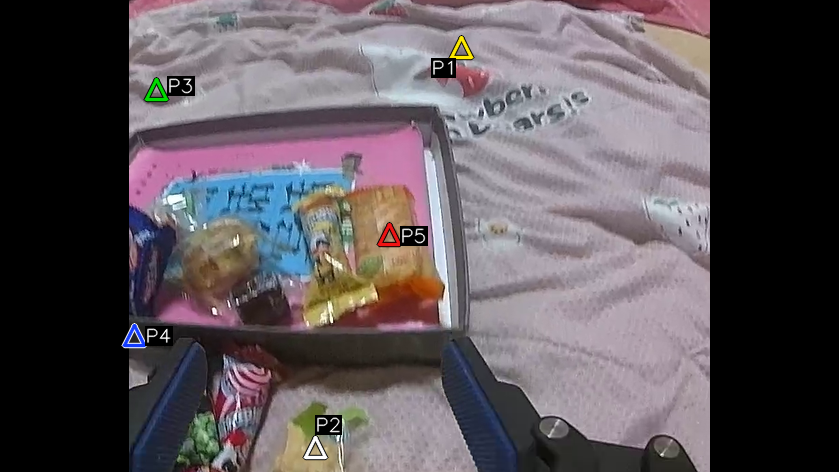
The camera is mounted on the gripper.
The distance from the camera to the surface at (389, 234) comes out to 24.4 cm.
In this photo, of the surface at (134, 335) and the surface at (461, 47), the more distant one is the surface at (461, 47).
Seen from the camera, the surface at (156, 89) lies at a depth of 43.0 cm.
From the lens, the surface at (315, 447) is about 16.4 cm away.
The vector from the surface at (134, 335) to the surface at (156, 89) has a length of 37.6 cm.
